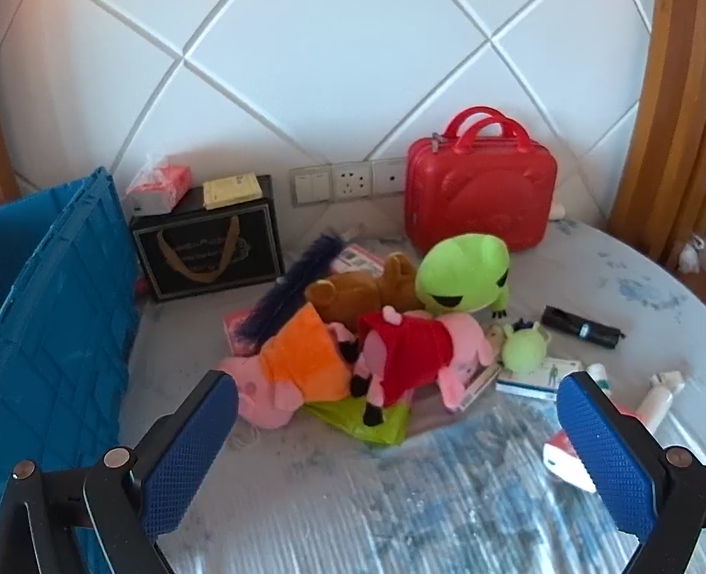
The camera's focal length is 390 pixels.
1. Range to pixel [540, 106] in centimetres?
71.5 cm.
2. Range to pixel [284, 139] in centimetres?
68.7 cm.
3. Range to pixel [365, 24] in centimetres?
56.8 cm.
4. Range to pixel [560, 274] in centimetres?
71.7 cm.
5. Range to pixel [414, 196] in centimetres?
70.3 cm.
